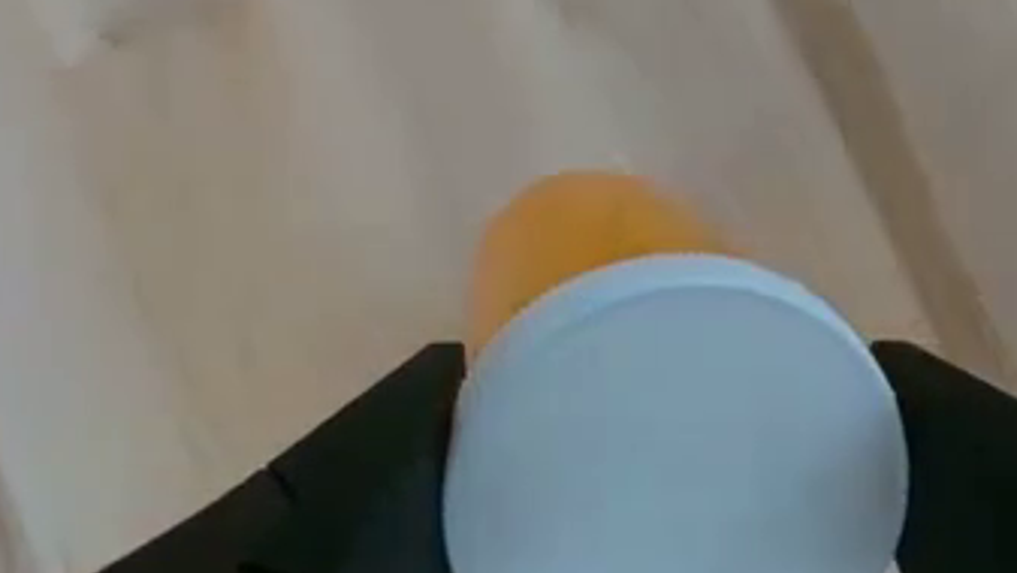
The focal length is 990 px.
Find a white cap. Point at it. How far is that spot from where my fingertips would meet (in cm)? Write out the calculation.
Where the fingertips would meet: pixel (688, 406), depth ~ 10.9 cm
White cap: pixel (677, 481), depth ~ 8.6 cm
Forward = object depth - fingertip depth = 8.6 - 10.9 = -2.3 cm
Right of the fingertips ~ -0.3 cm
Down from the fingertips ~ 0.3 cm
Total distance = sqrt(forward**2 + right**2 + down**2) = sqrt((-2.3)**2 + (-0.3)**2 + 0.3**2) = 2.3 cm
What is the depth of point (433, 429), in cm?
8.6
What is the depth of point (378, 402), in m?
0.090
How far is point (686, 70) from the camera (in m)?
0.181
